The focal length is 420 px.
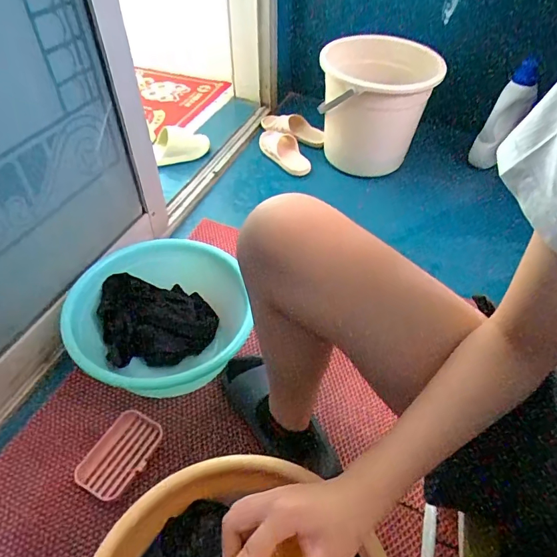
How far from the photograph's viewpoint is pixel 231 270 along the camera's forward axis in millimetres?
862

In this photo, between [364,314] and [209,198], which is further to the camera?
[209,198]

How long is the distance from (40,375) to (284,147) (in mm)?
852

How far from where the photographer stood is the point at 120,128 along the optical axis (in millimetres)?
817

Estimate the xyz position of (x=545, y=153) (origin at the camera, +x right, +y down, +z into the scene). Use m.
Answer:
(0.190, -0.089, 0.300)

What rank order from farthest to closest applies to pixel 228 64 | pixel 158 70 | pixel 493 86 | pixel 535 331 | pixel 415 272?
1. pixel 228 64
2. pixel 158 70
3. pixel 493 86
4. pixel 415 272
5. pixel 535 331

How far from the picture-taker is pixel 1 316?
0.67 metres

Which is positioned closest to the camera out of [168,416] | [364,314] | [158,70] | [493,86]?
[364,314]

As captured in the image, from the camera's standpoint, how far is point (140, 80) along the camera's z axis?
1391 millimetres

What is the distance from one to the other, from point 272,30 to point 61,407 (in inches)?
47.55

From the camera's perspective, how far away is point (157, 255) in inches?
32.32

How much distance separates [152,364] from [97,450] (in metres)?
0.17

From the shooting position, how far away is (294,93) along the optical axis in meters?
1.48

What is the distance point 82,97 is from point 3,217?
229 mm

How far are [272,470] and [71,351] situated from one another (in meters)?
0.36

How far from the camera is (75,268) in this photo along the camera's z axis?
31.87 inches

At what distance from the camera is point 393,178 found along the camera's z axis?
123.6 centimetres

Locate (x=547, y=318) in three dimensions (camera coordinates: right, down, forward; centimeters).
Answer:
(23.5, 3.5, 36.9)

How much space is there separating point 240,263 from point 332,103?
0.72m

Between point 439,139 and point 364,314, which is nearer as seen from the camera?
point 364,314

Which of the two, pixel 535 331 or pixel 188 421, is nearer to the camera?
pixel 535 331

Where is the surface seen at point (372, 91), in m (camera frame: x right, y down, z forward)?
(0.218, -0.435, 0.983)

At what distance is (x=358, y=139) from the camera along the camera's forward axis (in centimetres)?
117.1
